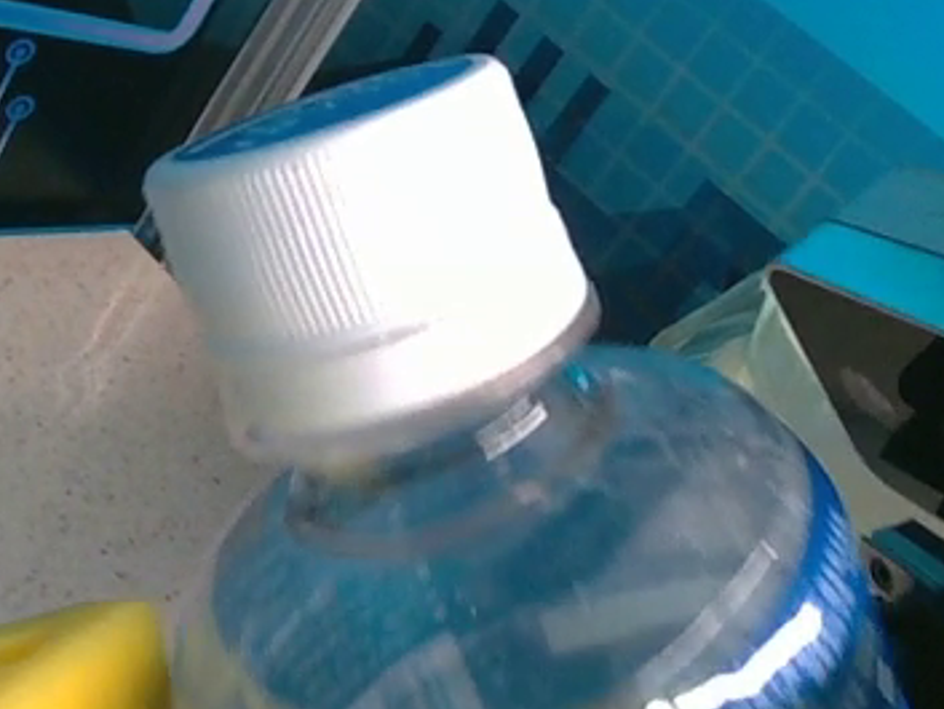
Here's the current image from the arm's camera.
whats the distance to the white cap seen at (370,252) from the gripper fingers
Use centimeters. 4.3 cm
